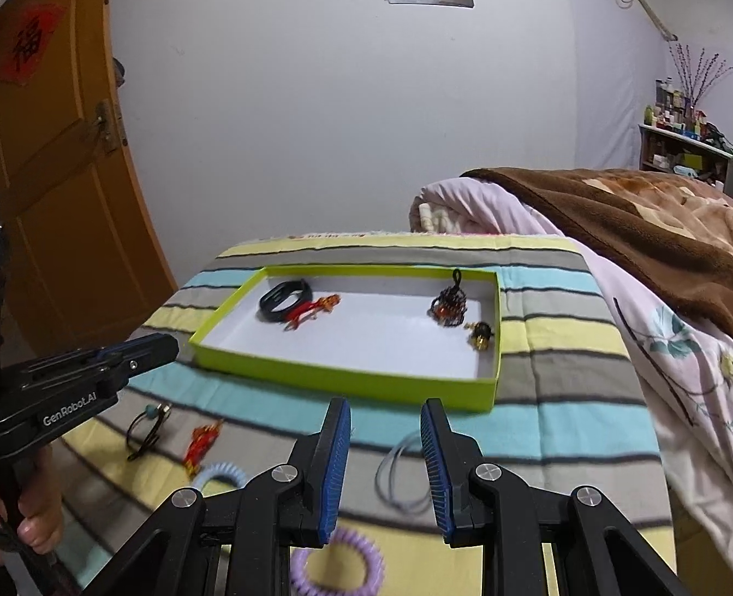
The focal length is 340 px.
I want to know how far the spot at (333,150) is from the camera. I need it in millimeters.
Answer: 1250 mm
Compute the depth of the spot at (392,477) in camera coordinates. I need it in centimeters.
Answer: 18.9 cm
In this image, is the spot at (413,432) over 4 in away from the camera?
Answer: Yes
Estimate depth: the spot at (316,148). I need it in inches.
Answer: 48.5 in
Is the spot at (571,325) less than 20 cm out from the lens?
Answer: No
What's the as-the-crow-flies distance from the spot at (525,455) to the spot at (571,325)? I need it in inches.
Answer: 5.8 in
